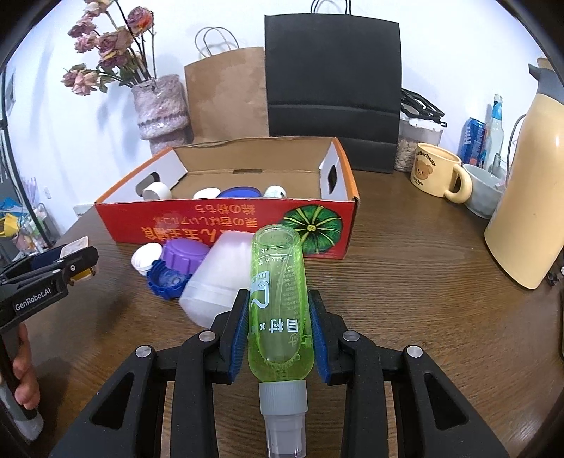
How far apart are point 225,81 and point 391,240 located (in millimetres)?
436

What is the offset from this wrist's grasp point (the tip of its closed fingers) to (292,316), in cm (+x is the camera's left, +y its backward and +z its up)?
(-0.5, 3.8, 0.2)

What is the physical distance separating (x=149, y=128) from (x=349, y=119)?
42.8 centimetres

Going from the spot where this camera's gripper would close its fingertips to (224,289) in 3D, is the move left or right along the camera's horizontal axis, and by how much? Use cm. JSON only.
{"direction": "left", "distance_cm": 3.8}

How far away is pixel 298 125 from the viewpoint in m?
0.363

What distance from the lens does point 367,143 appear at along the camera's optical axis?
358mm

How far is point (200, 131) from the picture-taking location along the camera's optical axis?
1.480 feet

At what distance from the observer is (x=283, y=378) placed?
0.250 ft

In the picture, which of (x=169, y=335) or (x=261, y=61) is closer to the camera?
(x=169, y=335)

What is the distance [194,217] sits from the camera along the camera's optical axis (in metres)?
0.200

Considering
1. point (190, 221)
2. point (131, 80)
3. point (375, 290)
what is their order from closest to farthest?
point (375, 290), point (190, 221), point (131, 80)

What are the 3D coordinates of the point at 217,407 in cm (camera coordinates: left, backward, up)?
(4.2, -11.1, -11.5)

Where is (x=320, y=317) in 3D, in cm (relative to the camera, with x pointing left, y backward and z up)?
(-1.8, -8.8, -3.4)

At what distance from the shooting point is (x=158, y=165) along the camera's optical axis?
339 millimetres

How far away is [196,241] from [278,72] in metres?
0.328

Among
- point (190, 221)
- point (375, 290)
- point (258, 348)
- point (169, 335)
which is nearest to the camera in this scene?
point (258, 348)

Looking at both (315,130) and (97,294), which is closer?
(97,294)

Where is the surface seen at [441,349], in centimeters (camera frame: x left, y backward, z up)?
(-13.6, -12.4, -9.2)

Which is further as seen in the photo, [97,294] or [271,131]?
[271,131]

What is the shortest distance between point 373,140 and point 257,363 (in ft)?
1.330

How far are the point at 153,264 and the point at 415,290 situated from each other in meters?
0.260

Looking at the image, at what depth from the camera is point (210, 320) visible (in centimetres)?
14.9

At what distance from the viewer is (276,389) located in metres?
0.072

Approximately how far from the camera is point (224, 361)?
6.6 centimetres

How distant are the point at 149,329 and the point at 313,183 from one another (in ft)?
1.006

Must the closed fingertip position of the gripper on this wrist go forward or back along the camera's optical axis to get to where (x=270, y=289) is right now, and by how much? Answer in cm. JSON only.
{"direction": "back", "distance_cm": 2.8}

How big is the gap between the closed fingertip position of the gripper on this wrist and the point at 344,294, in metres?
0.078
